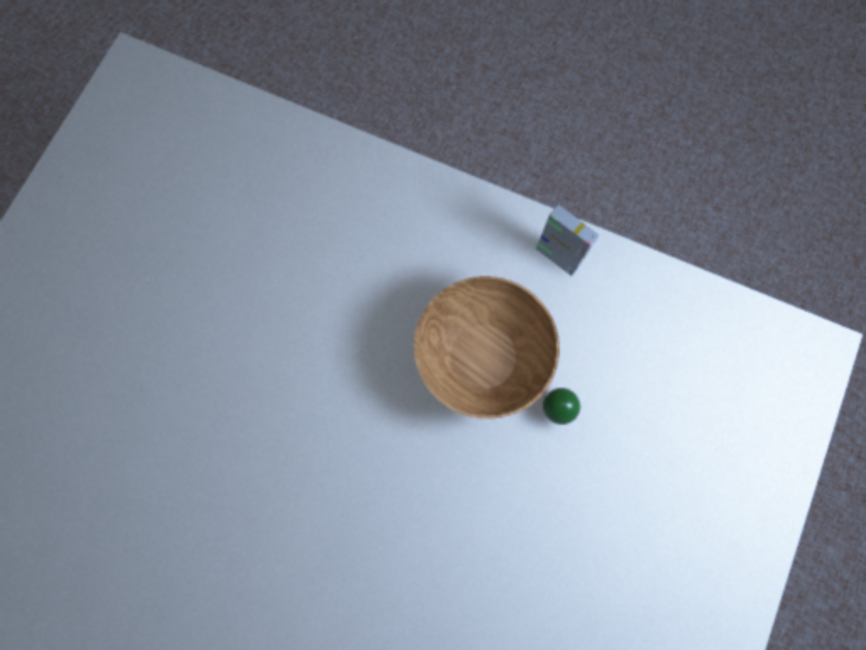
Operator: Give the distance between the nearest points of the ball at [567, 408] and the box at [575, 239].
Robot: 0.142 meters
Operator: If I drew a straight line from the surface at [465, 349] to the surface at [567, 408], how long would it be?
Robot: 0.139 meters
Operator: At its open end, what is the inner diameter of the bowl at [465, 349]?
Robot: 0.155 meters
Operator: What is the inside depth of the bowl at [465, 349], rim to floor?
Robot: 0.059 meters
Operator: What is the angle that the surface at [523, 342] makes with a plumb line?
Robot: 48 deg
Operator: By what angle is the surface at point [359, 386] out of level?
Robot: 0 deg
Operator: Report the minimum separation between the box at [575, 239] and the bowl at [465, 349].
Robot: 0.067 meters
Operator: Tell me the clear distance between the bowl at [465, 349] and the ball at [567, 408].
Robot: 0.016 meters
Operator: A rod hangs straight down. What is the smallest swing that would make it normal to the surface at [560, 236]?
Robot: 90 deg
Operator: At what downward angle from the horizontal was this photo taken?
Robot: 76 deg
